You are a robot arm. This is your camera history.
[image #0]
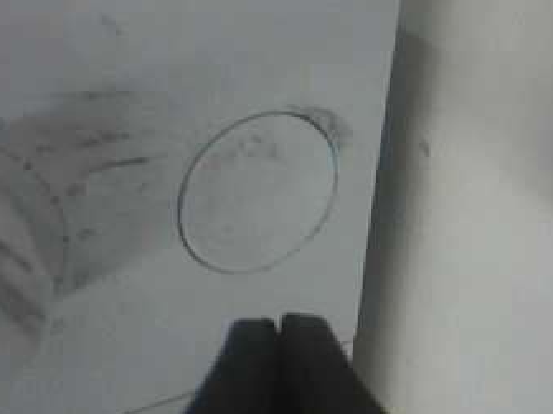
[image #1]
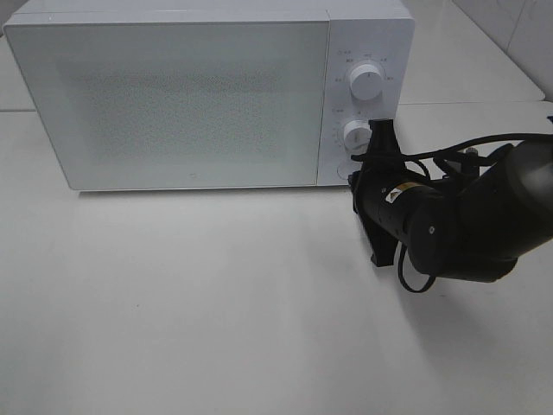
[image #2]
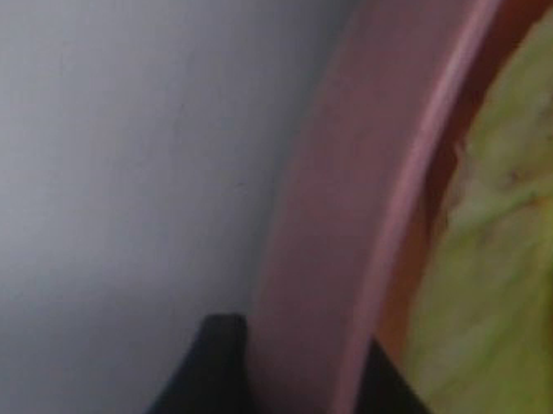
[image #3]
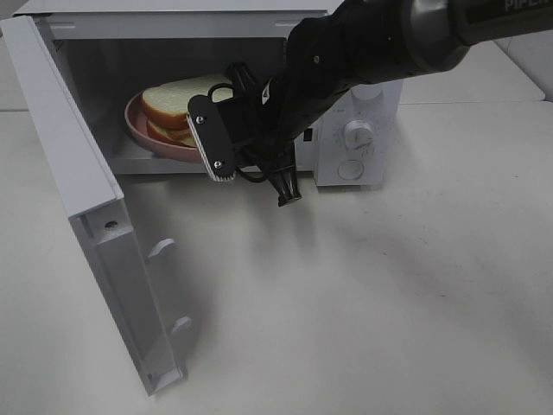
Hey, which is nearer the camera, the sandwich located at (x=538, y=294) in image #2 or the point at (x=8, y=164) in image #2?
the sandwich located at (x=538, y=294) in image #2
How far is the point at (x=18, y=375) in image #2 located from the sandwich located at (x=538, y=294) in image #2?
13.2cm
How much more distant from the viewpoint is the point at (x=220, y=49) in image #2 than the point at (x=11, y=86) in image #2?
3.0cm
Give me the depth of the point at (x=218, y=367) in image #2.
10.0cm
